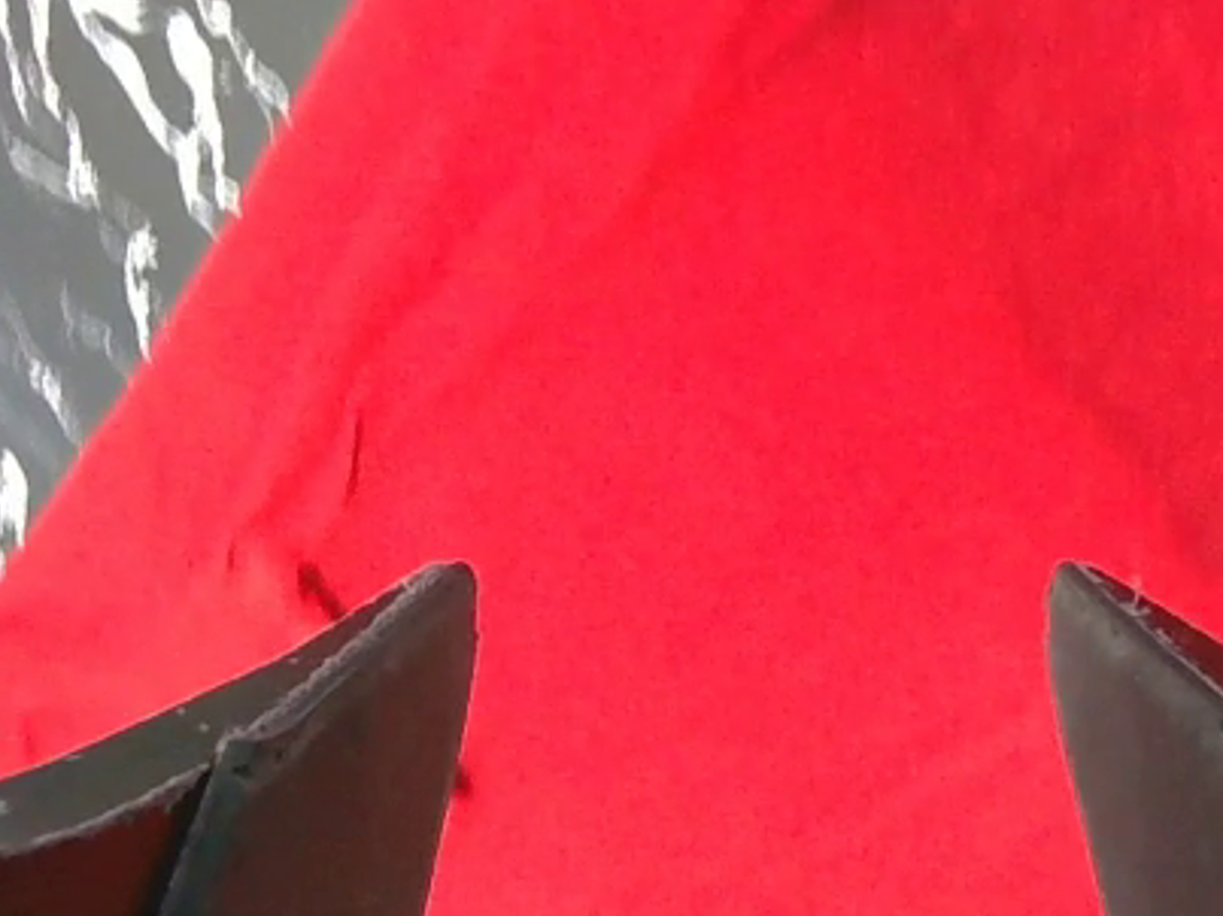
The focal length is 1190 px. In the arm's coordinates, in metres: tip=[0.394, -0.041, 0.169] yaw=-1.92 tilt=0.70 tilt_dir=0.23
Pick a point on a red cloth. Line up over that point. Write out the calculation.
Red cloth: at (884, 165)
Going straight down, the gripper lands at: (1034, 343)
Error right in the picture ≈ -0.038 m
Error up in the picture ≈ 0.040 m
Picture right, in the arm's axes = (cos(yaw), sin(yaw)) = (cos(-1.92), sin(-1.92)) = (-0.342, -0.940)
Picture up, in the arm's axes = (-sin(yaw), cos(yaw)) = (0.940, -0.342)
Move = error right × picture right + error up × picture up = -0.038 × (-0.342, -0.940) + 0.040 × (0.940, -0.342) = (0.051, 0.022) m
New position = tip + move = (0.394, -0.041) + (0.051, 0.022) = (0.445, -0.019) m
Distance to move = √(0.051² + 0.022²) = 0.056 m
Lined up already (within 0.02 m)? 0.056 ≥ 0.02, so no
